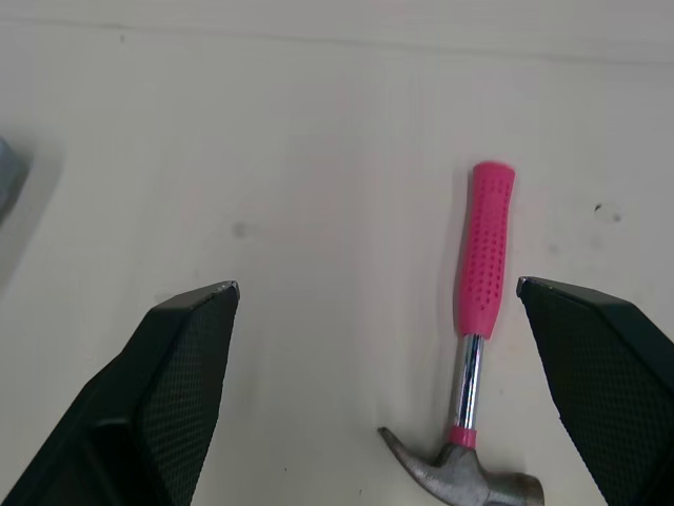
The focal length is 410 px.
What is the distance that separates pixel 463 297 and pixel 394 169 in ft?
0.293

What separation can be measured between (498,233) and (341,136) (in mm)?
112

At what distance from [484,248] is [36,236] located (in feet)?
0.783

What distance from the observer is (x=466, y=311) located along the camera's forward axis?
0.706 ft

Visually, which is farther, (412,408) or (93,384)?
(412,408)

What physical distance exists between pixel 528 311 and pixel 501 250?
13.6 centimetres

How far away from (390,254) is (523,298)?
134 millimetres

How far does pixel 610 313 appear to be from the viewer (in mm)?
72

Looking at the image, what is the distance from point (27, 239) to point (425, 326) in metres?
0.212

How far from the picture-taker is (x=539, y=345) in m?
0.095

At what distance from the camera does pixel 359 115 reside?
273 mm

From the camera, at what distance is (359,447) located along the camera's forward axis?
0.621ft

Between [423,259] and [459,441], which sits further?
[423,259]

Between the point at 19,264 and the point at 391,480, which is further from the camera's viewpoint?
the point at 19,264

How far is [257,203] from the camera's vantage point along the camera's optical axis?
9.60 inches

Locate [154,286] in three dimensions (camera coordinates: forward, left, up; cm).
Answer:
(21.9, 9.7, -1.6)

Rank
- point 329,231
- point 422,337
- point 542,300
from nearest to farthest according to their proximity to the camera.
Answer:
point 542,300 < point 422,337 < point 329,231

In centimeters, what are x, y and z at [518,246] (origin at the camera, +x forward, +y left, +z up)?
(23.3, -9.9, 0.6)

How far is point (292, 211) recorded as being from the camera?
0.797ft

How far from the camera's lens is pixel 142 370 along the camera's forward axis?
62mm

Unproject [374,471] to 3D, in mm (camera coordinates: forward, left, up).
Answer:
(185, -15, -95)

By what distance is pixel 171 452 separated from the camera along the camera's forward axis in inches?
2.54

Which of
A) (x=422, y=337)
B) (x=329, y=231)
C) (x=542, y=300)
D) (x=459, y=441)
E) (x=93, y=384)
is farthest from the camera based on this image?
(x=329, y=231)
